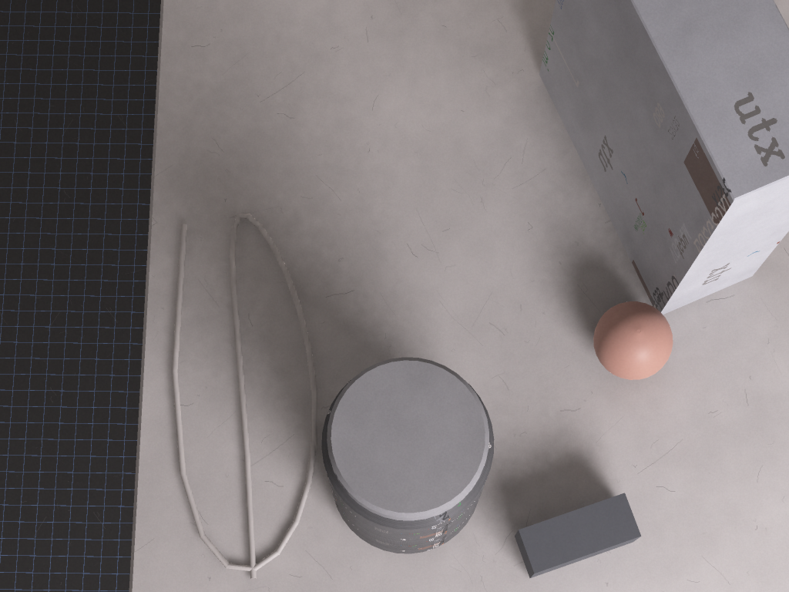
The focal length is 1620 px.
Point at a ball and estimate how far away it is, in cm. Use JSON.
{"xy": [632, 340], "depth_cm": 85.9}
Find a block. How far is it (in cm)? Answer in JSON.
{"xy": [577, 535], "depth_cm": 84.5}
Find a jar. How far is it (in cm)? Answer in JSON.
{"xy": [407, 454], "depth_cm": 74.4}
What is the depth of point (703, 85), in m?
0.715
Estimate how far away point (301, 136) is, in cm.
93.3
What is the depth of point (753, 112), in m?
0.712
